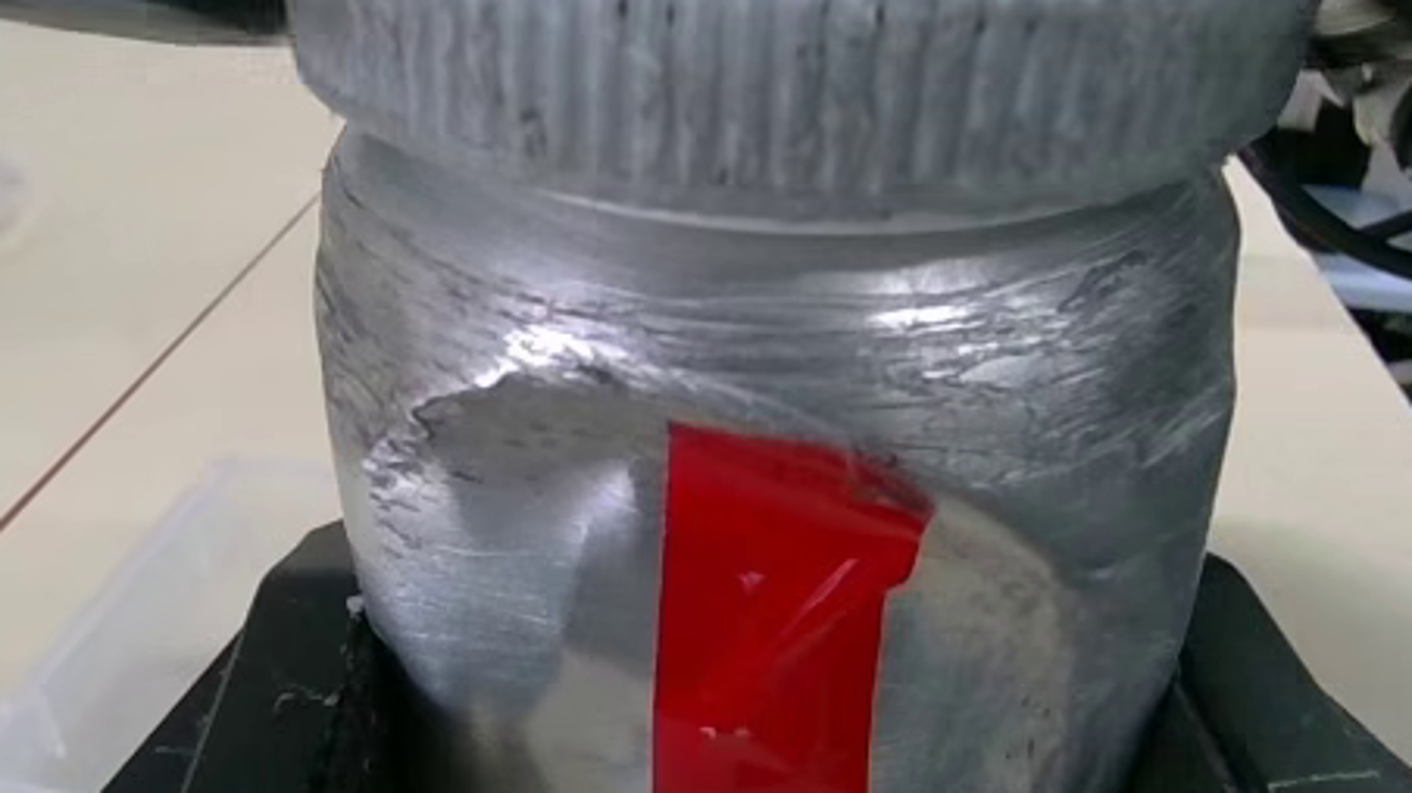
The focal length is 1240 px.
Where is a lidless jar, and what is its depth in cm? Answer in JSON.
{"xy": [779, 248], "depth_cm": 5.3}
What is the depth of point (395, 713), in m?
0.075
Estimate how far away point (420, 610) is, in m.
0.067
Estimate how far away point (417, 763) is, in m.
0.075
